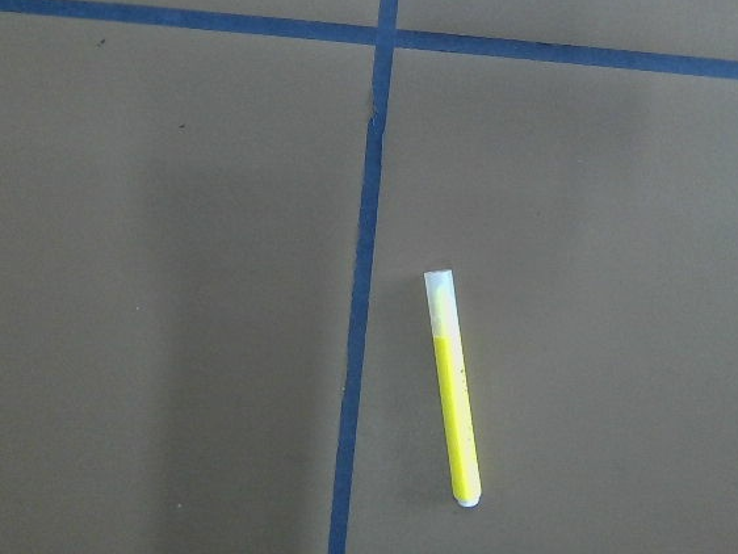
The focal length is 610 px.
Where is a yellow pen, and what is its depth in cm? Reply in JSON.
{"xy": [439, 281], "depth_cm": 34.3}
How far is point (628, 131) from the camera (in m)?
0.342
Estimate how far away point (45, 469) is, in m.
0.350
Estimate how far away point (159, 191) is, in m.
0.344
